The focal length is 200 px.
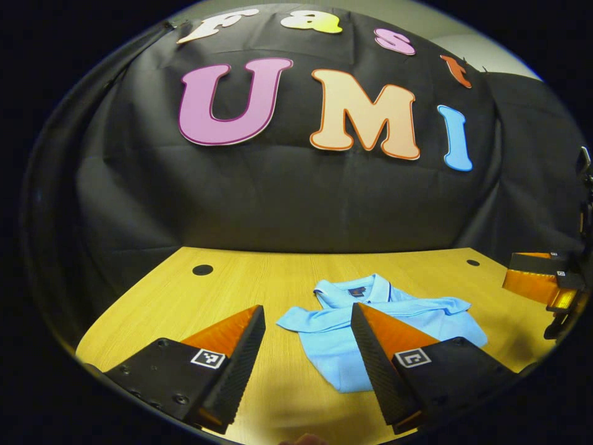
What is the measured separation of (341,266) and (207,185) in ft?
1.39

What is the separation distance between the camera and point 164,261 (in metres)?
0.44

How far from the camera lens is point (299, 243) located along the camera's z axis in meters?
0.54

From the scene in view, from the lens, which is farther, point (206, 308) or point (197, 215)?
point (197, 215)

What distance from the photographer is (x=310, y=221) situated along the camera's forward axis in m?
0.52

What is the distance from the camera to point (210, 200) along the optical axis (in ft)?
1.64

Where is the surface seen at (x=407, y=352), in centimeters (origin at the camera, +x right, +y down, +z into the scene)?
(5.0, 6.8, 6.1)

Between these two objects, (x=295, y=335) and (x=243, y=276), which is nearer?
(x=295, y=335)

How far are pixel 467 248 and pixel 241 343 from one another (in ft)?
2.76

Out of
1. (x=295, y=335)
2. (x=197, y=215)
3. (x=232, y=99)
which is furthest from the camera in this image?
(x=197, y=215)

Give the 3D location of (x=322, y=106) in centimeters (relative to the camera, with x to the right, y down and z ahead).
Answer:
(6.3, -34.3, 42.9)

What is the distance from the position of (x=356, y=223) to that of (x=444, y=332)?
387 mm

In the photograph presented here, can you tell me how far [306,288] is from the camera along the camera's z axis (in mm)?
379

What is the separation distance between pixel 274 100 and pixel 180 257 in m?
0.53

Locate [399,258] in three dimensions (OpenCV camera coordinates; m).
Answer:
(0.297, 0.117, 0.509)

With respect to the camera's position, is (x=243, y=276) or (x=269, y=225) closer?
(x=243, y=276)

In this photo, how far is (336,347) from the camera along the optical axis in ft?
0.73

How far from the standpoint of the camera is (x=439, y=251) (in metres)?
0.54

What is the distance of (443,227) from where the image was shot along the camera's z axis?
0.53m

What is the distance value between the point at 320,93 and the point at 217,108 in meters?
0.27

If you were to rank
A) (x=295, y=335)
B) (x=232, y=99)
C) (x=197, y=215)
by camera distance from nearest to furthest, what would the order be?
(x=295, y=335), (x=232, y=99), (x=197, y=215)

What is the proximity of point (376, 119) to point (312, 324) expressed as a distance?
565mm

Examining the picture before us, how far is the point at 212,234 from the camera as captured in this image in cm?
53.2
